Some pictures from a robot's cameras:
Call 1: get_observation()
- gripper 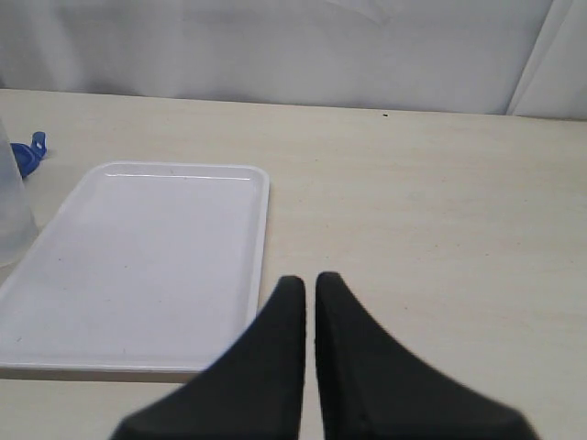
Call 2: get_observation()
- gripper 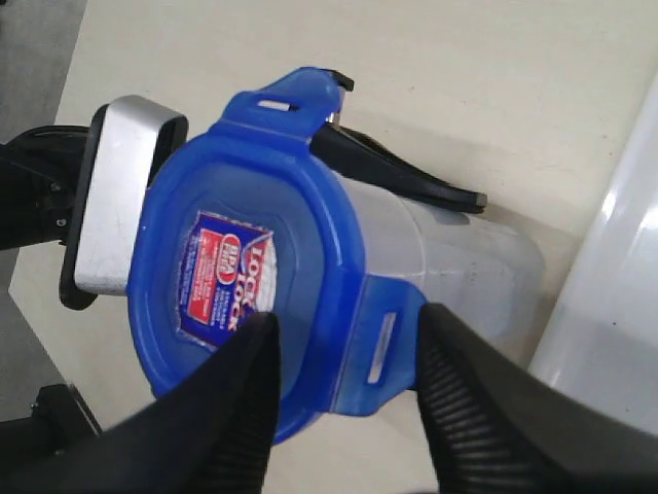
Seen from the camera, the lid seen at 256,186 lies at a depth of 13 centimetres.
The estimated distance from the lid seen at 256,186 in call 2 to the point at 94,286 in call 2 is 10 centimetres.
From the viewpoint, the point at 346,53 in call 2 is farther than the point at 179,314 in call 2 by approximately 21 centimetres.
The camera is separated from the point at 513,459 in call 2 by 6 centimetres.
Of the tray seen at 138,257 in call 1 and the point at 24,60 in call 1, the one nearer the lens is the tray seen at 138,257 in call 1.
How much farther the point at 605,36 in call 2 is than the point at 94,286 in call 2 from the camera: 5 centimetres.
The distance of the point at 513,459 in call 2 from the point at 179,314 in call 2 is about 11 centimetres.
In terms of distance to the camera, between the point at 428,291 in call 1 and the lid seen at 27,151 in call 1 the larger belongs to the lid seen at 27,151 in call 1.
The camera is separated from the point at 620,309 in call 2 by 24 centimetres.
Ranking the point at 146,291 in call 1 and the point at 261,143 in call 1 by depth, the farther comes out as the point at 261,143 in call 1.
